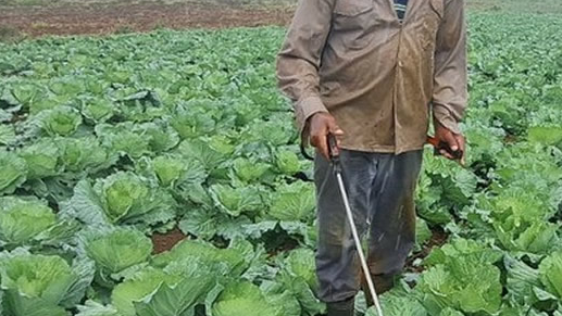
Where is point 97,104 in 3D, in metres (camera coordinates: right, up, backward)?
(-1.98, 0.59, -7.76)

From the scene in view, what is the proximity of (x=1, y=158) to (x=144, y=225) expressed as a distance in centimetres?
122

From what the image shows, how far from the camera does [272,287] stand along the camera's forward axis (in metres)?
3.23

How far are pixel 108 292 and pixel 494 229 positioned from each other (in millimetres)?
2218

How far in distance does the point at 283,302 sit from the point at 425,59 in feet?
3.89

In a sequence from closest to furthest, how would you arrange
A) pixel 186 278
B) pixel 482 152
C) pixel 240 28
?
pixel 186 278, pixel 482 152, pixel 240 28

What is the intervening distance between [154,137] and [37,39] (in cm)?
1367

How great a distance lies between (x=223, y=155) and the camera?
573 centimetres

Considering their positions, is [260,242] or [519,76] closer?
[260,242]

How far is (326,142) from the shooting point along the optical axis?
268 centimetres

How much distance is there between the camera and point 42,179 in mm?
5321

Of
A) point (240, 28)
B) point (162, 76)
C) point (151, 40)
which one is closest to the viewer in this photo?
point (162, 76)

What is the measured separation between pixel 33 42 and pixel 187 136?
11.6 meters

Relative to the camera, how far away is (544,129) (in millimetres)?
6548

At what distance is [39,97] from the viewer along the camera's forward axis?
877 cm

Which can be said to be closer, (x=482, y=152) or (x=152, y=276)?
(x=152, y=276)

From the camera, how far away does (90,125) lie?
7.78 m

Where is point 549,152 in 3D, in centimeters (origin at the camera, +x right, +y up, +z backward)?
(244, 5, -618)

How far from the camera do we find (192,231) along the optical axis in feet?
15.0

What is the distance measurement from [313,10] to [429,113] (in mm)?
706

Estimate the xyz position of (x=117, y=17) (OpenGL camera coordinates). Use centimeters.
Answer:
(-706, 617, -3092)

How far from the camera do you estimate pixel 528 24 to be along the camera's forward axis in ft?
92.2

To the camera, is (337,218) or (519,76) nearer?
(337,218)
